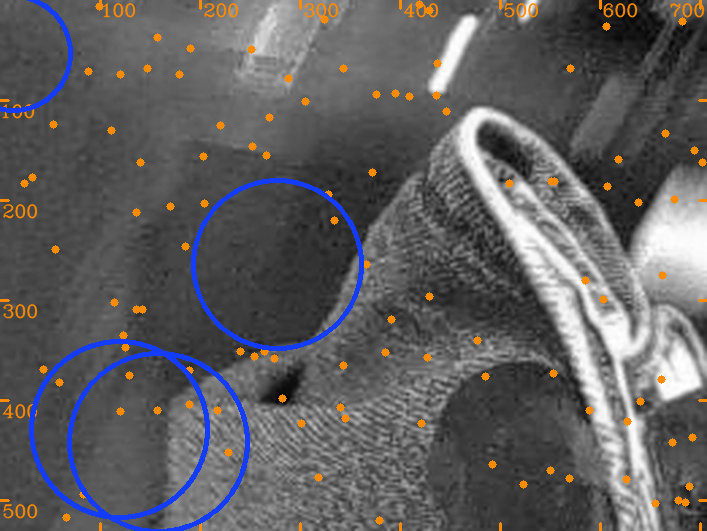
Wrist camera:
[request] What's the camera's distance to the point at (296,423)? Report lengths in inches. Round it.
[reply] The photo places the point at (296,423) at a depth of 5 inches.
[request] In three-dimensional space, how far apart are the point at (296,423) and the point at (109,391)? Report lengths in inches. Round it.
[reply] The direct distance between the point at (296,423) and the point at (109,391) works out to 19 inches.
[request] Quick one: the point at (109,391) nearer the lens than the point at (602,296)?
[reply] no
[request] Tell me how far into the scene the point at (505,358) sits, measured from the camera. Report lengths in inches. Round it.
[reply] From the lens, the point at (505,358) is about 4 inches away.
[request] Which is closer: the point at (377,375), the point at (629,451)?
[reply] Between the point at (377,375) and the point at (629,451), the lens is nearest to the point at (629,451).
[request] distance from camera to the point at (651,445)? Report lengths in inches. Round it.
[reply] The point at (651,445) appears at a camera distance of 3 inches.
